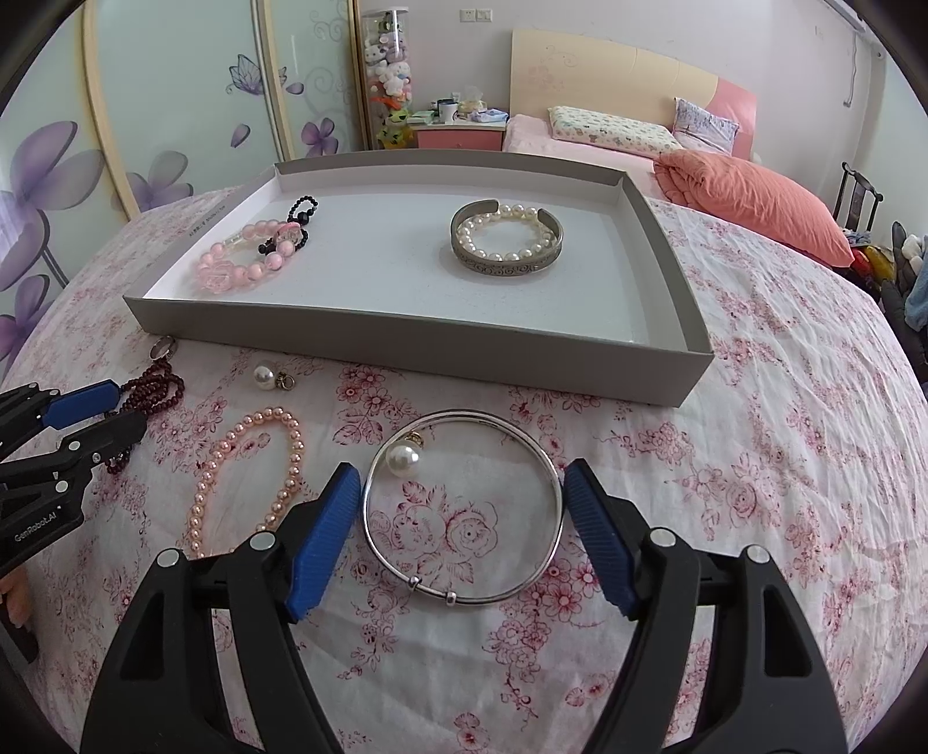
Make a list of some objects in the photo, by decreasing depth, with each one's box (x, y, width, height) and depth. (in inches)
1. pink nightstand: [412, 120, 94, 31]; 59.8 in
2. floral pillow: [673, 97, 67, 59]; 50.2 in
3. floral pillow: [549, 106, 133, 53]; 49.2 in
4. white pearl bracelet: [457, 204, 96, 58]; 8.2 in
5. pink pearl bracelet: [197, 220, 106, 73]; 7.6 in
6. pearl earring: [253, 361, 42, 29]; 5.6 in
7. pearl earring: [385, 432, 39, 46]; 4.9 in

